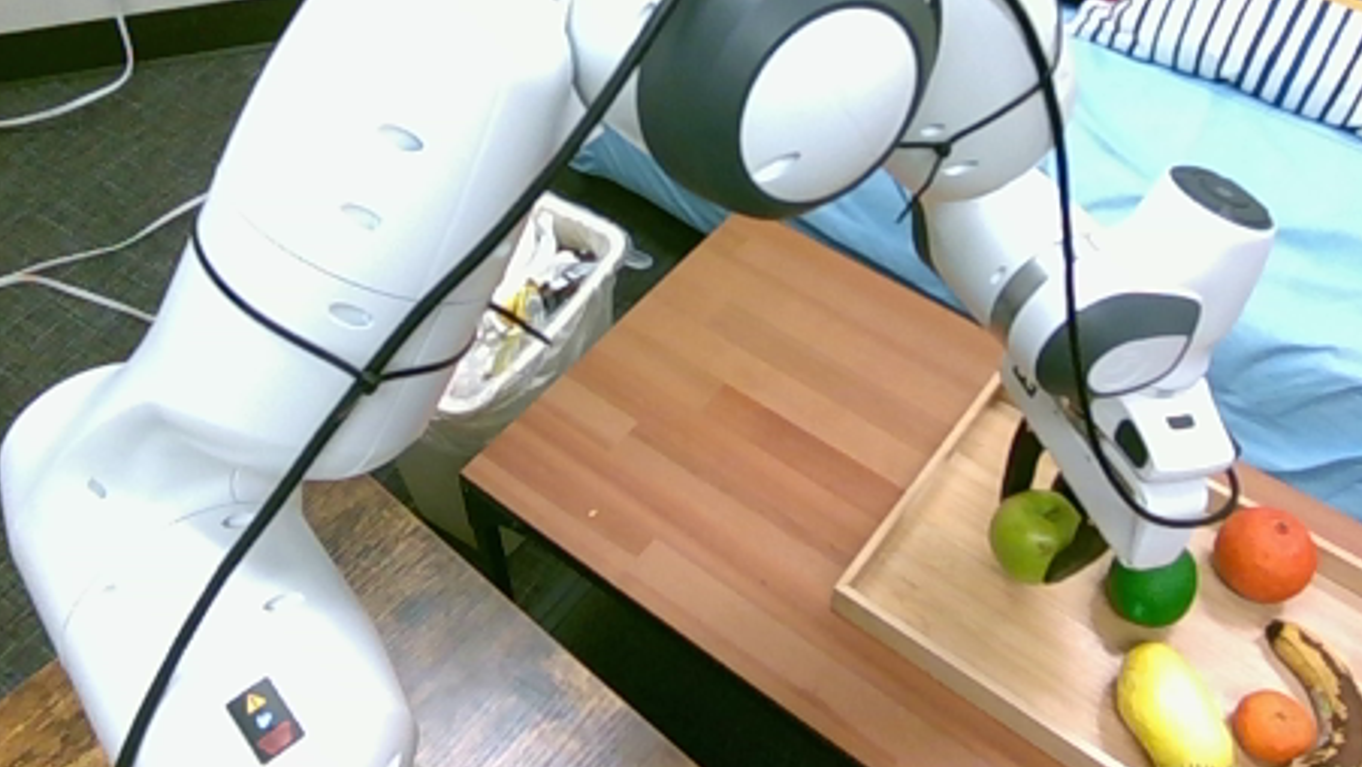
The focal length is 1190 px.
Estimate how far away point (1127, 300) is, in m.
0.687
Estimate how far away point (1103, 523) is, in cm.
83.0
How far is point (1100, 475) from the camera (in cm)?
83.1
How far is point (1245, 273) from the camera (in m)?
0.720
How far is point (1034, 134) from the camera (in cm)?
53.4
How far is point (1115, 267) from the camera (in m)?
0.697
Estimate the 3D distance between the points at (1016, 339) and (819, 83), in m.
0.394
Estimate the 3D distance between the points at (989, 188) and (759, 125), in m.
0.213
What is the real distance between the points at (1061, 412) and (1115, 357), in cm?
18.5
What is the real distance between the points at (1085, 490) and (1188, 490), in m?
0.084
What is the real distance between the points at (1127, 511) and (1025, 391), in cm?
13.6
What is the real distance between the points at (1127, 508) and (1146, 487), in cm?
3.7
